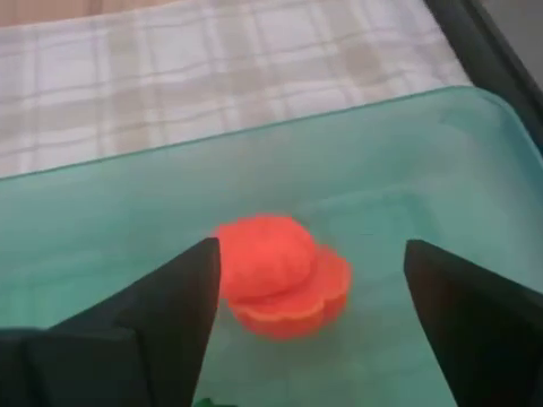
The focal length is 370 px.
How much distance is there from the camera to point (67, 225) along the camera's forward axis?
15.9 cm

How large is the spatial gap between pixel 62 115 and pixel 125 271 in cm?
10.7

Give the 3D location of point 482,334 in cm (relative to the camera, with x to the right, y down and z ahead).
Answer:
(4.1, 2.5, 7.1)

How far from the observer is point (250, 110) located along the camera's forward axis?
217mm

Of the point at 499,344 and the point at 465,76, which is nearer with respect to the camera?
the point at 499,344

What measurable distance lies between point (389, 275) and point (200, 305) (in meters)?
0.116

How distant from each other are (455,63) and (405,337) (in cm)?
17.3

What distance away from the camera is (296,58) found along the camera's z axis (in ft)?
0.767

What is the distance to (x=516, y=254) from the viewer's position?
0.178 meters

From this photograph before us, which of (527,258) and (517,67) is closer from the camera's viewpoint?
(527,258)

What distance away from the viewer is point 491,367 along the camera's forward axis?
0.226ft

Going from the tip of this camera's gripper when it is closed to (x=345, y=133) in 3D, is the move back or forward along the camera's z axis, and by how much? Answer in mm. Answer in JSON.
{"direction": "forward", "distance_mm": 44}

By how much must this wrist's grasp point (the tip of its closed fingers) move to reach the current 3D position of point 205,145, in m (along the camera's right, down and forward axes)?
(-0.035, -0.039, 0.026)

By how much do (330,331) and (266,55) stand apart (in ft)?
0.558

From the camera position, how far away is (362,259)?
185 millimetres

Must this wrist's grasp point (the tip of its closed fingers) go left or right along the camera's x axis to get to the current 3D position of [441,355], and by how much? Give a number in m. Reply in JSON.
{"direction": "right", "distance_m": 0.029}

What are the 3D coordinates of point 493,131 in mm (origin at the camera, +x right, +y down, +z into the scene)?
(93, -30, 151)

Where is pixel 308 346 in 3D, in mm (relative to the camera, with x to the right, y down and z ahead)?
(17, 67, 172)

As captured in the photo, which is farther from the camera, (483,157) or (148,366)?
(483,157)

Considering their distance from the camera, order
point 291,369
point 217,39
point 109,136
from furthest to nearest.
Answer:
point 217,39, point 109,136, point 291,369

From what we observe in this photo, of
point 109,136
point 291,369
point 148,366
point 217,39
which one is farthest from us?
point 217,39

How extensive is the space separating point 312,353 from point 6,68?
25.3 cm

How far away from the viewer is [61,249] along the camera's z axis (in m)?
0.178

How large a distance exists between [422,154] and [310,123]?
0.262 ft

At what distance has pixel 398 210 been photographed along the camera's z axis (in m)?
0.194

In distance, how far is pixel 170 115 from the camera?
0.707 feet

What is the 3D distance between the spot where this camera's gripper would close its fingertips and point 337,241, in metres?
0.082
